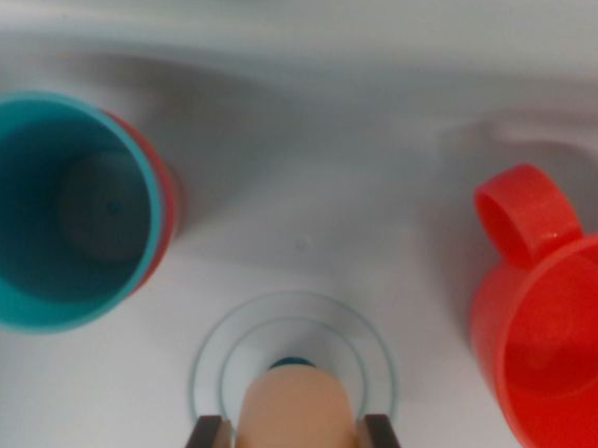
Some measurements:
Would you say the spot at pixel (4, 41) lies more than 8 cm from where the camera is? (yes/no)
Yes

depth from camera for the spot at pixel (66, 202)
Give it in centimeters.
Approx. 16.4 cm

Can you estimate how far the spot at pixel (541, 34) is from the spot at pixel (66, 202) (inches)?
Approx. 4.6 in

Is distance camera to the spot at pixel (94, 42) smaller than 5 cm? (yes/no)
No

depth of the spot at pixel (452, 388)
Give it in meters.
Approx. 0.190 m

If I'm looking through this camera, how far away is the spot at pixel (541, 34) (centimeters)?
Approx. 11.7 cm

